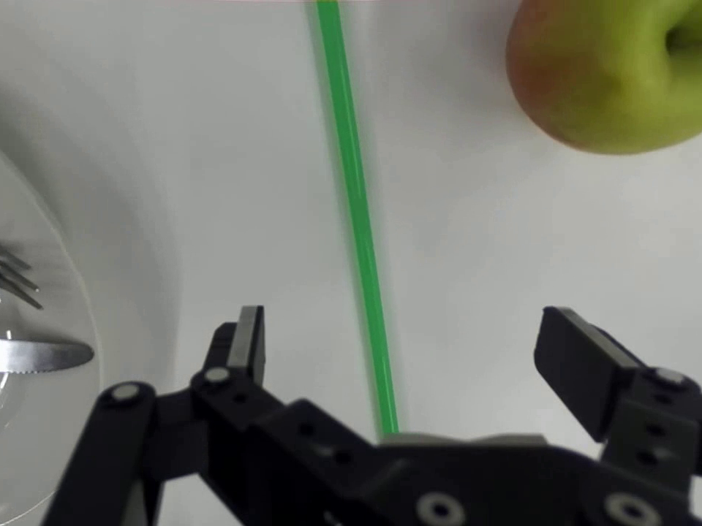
> The spot at pixel <18, 79> or the spot at pixel <579, 257>: which one is farther away from the camera? Answer in a sentence.
Ranking the spot at pixel <18, 79> and the spot at pixel <579, 257> by depth, the farther comes out as the spot at pixel <579, 257>.
> Camera distance of the straw at <358, 204>? Answer in a sentence.
Measured from the camera, the straw at <358, 204> is 8.3 inches away.
> Looking at this photo, what's the depth of the spot at pixel <549, 498>? Tell me briefly.
The depth of the spot at pixel <549, 498> is 3.1 inches.
> The straw at <358, 204> is how far from the spot at pixel <22, 432>? Answer in a sentence.
distance from the spot at pixel <22, 432> to the straw at <358, 204> is roughly 7.6 inches
> Which of the spot at pixel <59, 250> and the spot at pixel <22, 432> is at the greater distance from the camera? Answer in a sentence.
Between the spot at pixel <59, 250> and the spot at pixel <22, 432>, the one lying at greater depth is the spot at pixel <22, 432>.
> Give the depth of the spot at pixel <390, 218> relative to the camera. Answer in a sentence.
The spot at pixel <390, 218> appears at a camera distance of 8.5 inches.
> Let me know the depth of the spot at pixel <42, 324>. Answer in a sentence.
Looking through the camera, the spot at pixel <42, 324> is about 7.9 inches away.
